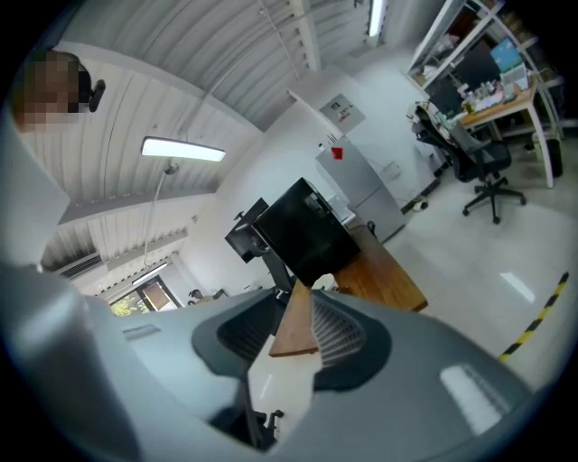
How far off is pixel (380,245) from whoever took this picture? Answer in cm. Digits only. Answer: 56.2
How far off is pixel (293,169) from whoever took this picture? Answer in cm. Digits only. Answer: 227.5
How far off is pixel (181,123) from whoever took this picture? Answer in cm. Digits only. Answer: 117.9
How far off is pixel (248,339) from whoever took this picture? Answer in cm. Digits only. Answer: 6.9
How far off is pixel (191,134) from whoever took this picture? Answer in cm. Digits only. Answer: 147.0
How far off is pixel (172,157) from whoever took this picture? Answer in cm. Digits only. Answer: 149.8
